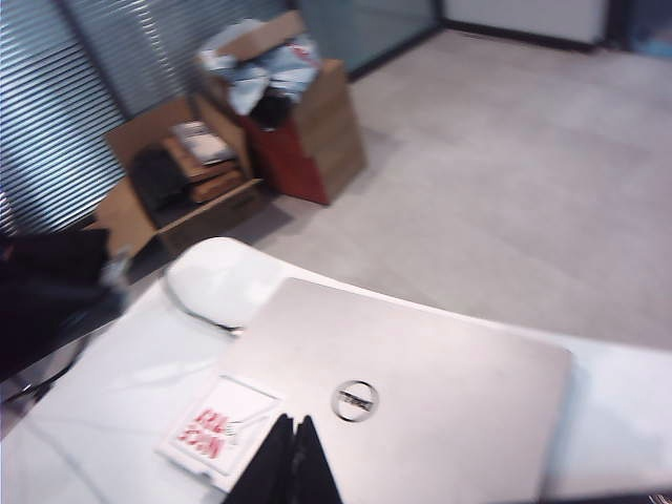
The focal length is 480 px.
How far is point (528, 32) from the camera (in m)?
2.45
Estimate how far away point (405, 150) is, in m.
2.03
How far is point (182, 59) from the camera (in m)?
2.11
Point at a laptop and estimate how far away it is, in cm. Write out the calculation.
Position in the image: (433, 406)
Edges: (221, 367), (548, 444)
Span in the image = √((548 − 221)² + (444 − 367)²) = 336 px
Real span ≈ 31.6 cm
Distance from the camera = focal length × real span / span in the image = 480 × 31.6 / 336 = 45.1 cm
